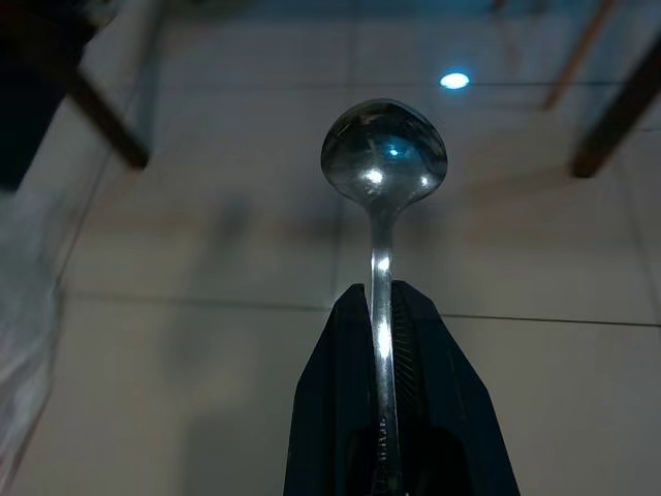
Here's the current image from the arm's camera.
**Question:** Is the surface at x=37, y=194 located more distant from the camera compared to the spoon at x=383, y=156?
1) Yes
2) No
**Answer:** 1) Yes

**Question:** What's the spatial distance between the surface at x=1, y=289 and the spoon at x=383, y=156?
1) 63.2 in
2) 34.2 in
**Answer:** 2) 34.2 in

**Question:** Answer this for the image: the surface at x=55, y=424 closer to the camera than the surface at x=471, y=49?
1) Yes
2) No
**Answer:** 1) Yes

**Question:** Tell me the distance from the viewpoint to the surface at x=386, y=180.
1) 4.9 in
2) 21.4 in
3) 13.0 in
4) 8.0 in
**Answer:** 1) 4.9 in

**Question:** ok so the surface at x=301, y=272 and the surface at x=162, y=151, which one is further away from the camera in this shot
1) the surface at x=162, y=151
2) the surface at x=301, y=272
**Answer:** 1) the surface at x=162, y=151

**Question:** Next, the distance between the surface at x=386, y=180 and the surface at x=55, y=424.
1) 11.0 in
2) 19.0 in
3) 32.7 in
**Answer:** 3) 32.7 in

**Question:** How far do you reckon the surface at x=301, y=272 is from the surface at x=471, y=49?
1) 26.1 in
2) 56.1 in
3) 38.2 in
4) 17.8 in
**Answer:** 1) 26.1 in

